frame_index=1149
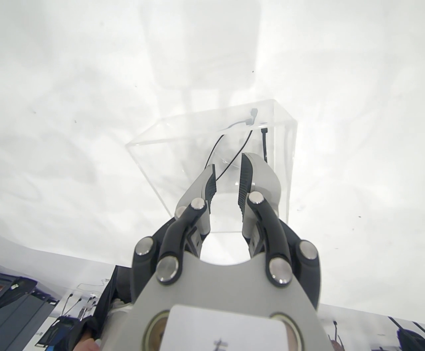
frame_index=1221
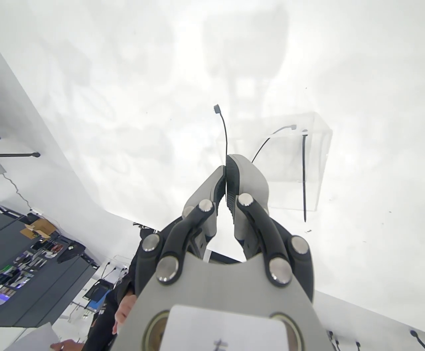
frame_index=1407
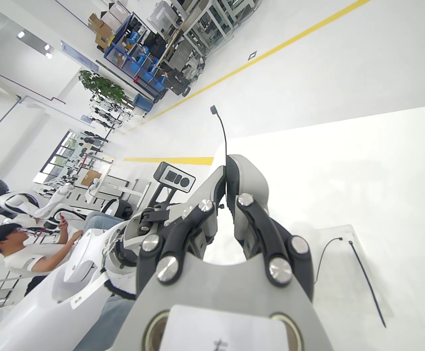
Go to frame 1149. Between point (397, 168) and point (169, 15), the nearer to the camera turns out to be point (169, 15).
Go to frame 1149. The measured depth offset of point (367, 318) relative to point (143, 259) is 244.3 cm.
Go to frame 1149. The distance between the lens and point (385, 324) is 248.6 cm.
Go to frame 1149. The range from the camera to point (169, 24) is 8.6 cm.
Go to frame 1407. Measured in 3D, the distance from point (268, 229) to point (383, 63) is 154.1 cm.
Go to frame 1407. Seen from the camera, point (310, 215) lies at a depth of 27.5 cm.
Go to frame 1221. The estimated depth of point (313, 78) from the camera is 12.6 cm.
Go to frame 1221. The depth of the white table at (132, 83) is 17.0 cm.
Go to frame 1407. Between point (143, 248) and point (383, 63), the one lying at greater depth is point (383, 63).
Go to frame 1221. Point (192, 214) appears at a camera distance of 7.8 cm.
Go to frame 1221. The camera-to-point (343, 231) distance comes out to 22.0 cm.
